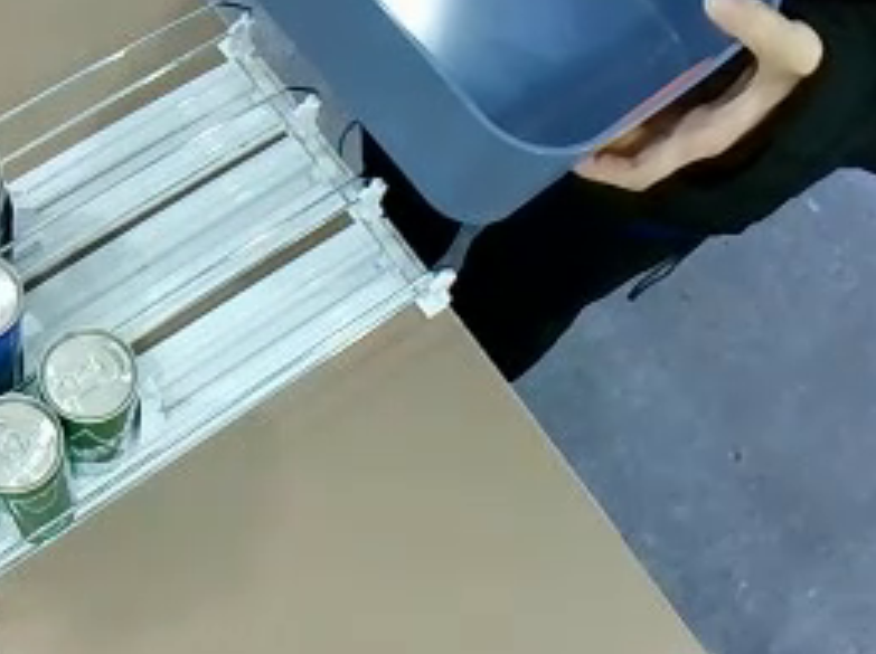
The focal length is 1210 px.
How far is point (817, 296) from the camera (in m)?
1.913
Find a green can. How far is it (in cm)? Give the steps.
Position in the image: (85, 377)
Edge pixels: (47, 402), (137, 394)
Span in the image = sqrt((137 - 47)^2 + (402 - 394)^2) = 90 px
True span: about 4.6 cm
Distance = focal length * true span / span in the image = 1210 * 4.6 / 90 = 61.8 cm
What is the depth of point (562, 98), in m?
0.586
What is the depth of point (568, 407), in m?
1.794
